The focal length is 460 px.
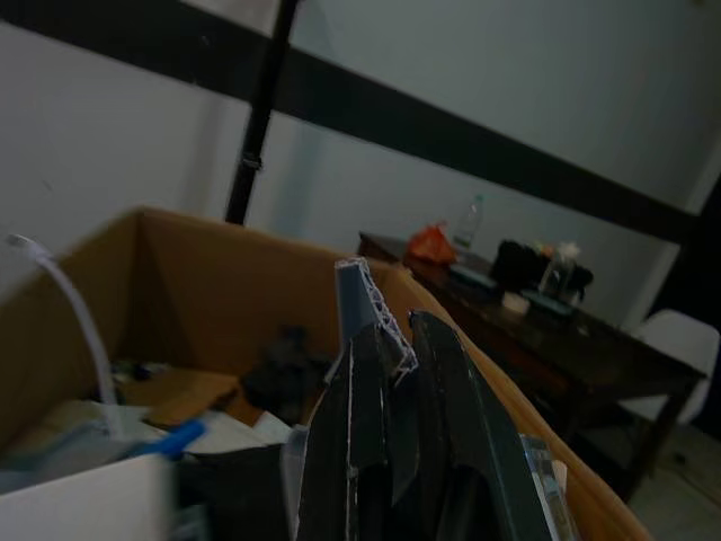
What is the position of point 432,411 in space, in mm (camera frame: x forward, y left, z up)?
(74, -11, -24)

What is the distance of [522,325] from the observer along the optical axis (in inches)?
39.59

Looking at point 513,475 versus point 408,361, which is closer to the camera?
point 513,475

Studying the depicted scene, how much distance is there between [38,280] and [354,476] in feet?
0.895

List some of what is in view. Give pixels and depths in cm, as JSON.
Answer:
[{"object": "grey corrugated scrap", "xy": [363, 302], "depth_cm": 11.2}]

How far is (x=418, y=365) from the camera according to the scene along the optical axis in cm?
8.7

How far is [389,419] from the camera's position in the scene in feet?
0.241

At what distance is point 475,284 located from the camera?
1.212 meters

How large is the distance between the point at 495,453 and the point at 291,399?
0.386 metres

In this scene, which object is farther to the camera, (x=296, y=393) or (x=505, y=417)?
(x=296, y=393)

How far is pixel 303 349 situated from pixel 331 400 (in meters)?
0.393

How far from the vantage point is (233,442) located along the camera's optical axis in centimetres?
38.0

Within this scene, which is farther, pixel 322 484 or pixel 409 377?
pixel 409 377

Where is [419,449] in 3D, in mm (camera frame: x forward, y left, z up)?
(72, -9, -29)

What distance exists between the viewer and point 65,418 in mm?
315

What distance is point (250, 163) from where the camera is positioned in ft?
3.102

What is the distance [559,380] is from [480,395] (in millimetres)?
883

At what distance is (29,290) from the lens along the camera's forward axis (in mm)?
256
